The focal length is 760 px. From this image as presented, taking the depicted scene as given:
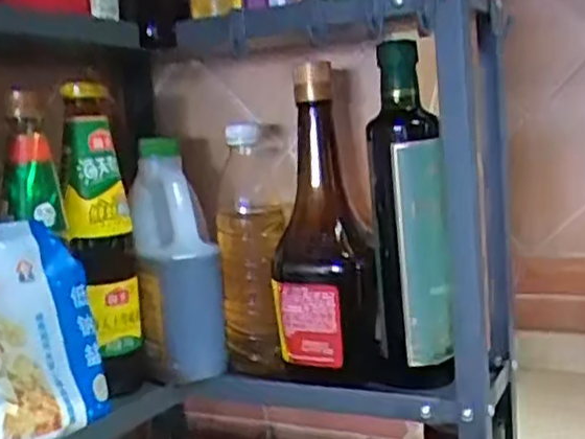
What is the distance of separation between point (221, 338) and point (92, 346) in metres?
0.152

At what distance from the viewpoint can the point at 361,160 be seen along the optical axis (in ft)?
2.333

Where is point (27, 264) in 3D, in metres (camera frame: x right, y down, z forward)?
(-0.195, 0.034, 0.555)

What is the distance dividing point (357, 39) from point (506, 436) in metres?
0.357

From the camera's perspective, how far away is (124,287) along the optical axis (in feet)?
2.179

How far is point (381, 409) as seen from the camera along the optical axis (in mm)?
594

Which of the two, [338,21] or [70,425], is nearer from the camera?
[70,425]

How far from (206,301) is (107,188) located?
0.447ft

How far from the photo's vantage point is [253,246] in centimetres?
70.5

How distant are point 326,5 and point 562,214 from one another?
716 mm

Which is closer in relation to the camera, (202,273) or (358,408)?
(358,408)

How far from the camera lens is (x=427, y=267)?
633 mm

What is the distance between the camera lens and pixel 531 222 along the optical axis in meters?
1.227

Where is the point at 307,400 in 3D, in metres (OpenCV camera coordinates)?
(0.012, 0.148, 0.623)

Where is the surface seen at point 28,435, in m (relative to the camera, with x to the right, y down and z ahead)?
(-0.178, 0.145, 0.507)

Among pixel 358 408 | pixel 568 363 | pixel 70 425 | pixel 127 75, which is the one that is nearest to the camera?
pixel 70 425

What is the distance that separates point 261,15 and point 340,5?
0.295 ft

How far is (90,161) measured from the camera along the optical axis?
660 mm

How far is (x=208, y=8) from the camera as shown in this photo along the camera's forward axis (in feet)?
2.311

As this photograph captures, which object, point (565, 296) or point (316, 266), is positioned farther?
point (565, 296)

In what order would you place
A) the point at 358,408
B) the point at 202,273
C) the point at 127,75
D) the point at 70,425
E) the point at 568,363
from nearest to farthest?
the point at 70,425
the point at 358,408
the point at 202,273
the point at 127,75
the point at 568,363

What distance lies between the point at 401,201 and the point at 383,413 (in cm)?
18.6

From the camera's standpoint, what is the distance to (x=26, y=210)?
0.605 metres
